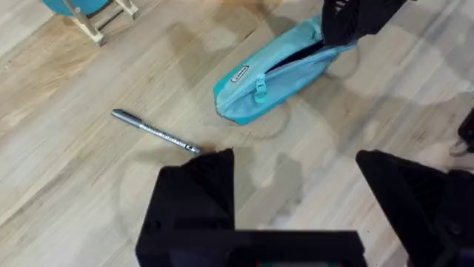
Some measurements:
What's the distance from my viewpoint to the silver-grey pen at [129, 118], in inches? 15.6 in
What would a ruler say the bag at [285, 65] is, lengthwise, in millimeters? 180 mm
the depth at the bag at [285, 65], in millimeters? 357 mm
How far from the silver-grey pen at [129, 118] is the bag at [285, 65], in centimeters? 23.5 cm
